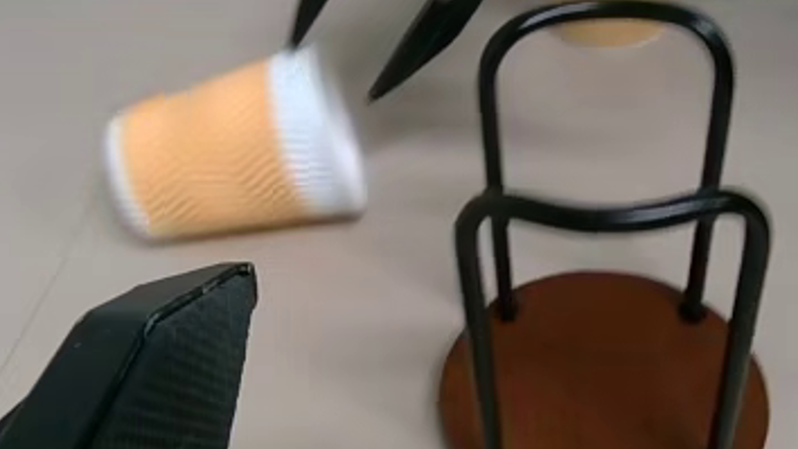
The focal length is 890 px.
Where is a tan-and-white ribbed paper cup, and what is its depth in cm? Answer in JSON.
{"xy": [244, 152], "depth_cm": 32.8}
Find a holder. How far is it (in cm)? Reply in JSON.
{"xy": [625, 445], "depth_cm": 25.7}
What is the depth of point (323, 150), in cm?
32.9
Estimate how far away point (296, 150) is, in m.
0.327
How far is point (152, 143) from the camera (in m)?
0.333
